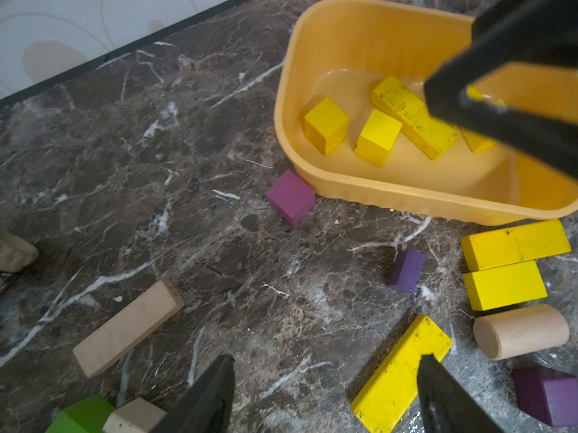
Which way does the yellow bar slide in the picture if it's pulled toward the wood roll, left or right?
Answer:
right
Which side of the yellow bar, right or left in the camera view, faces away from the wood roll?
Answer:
left
